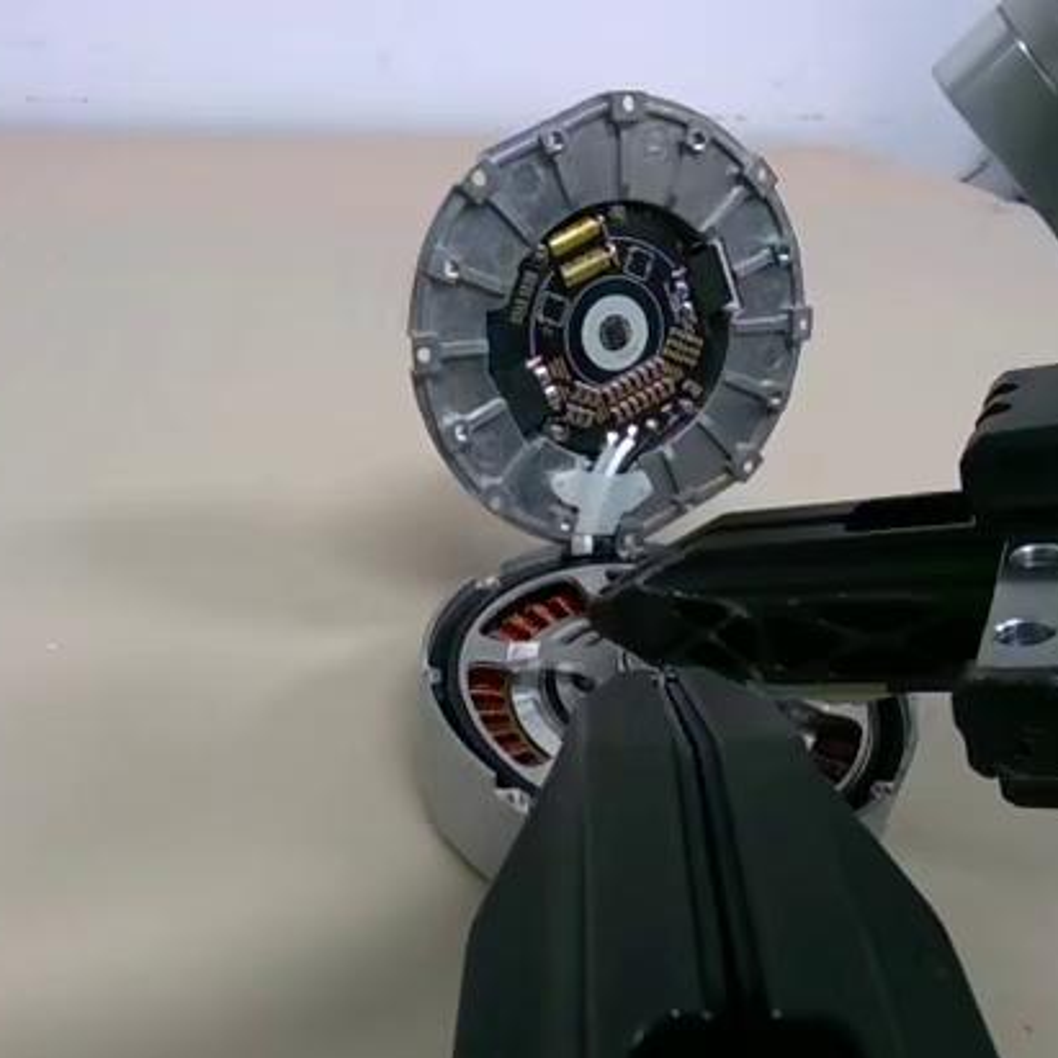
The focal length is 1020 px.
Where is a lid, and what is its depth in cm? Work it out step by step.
Pixel: (613, 315)
Opposite edges: (517, 134), (700, 500)
Apparent span = sqrt((700 - 517)^2 + (500 - 134)^2) = 409 px
Real span: about 8.6 cm
Depth = focal length * real span / apparent span = 1020 * 8.6 / 409 = 21.4 cm
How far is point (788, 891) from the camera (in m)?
0.065
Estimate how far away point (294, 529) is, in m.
0.266
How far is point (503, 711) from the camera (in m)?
0.184
